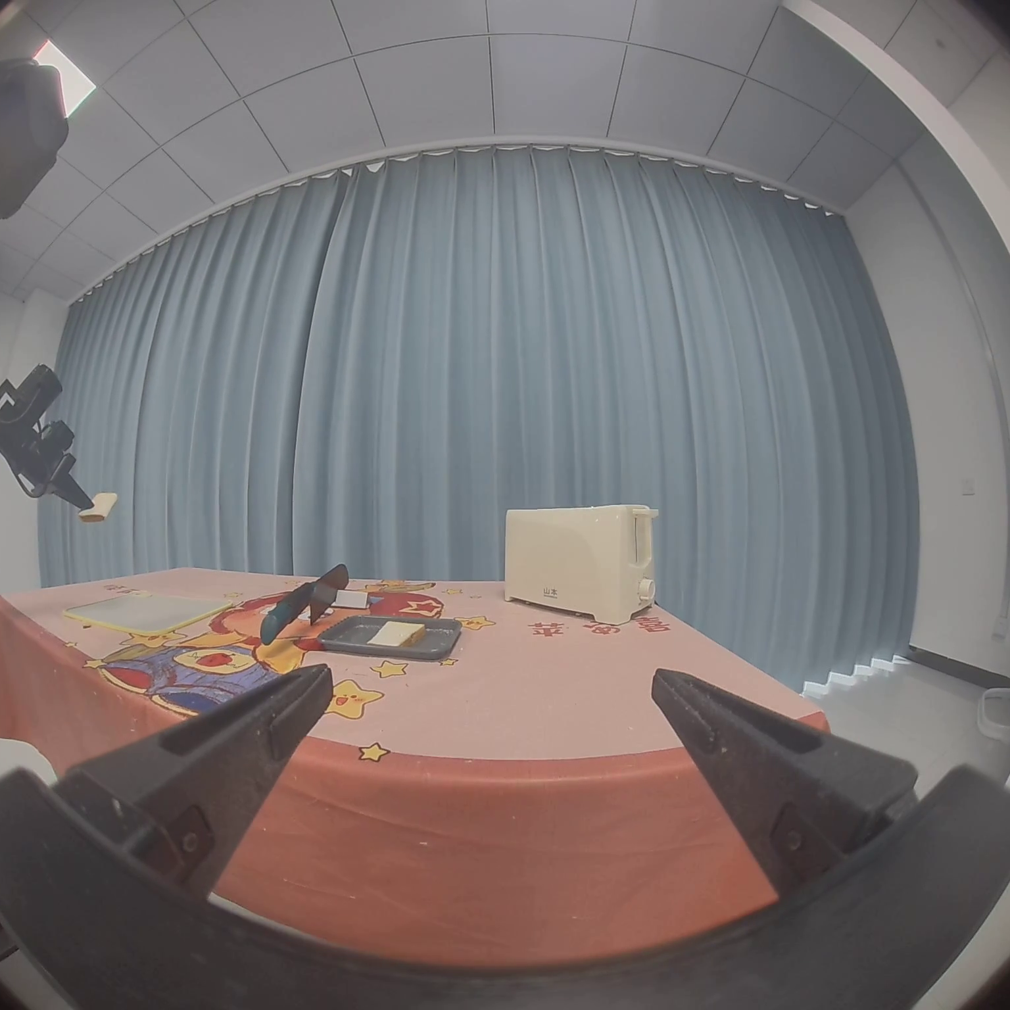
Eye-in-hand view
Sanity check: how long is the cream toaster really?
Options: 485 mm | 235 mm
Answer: 235 mm
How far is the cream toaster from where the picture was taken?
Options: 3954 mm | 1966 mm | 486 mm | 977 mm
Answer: 486 mm
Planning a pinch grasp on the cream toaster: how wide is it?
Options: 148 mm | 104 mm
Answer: 148 mm
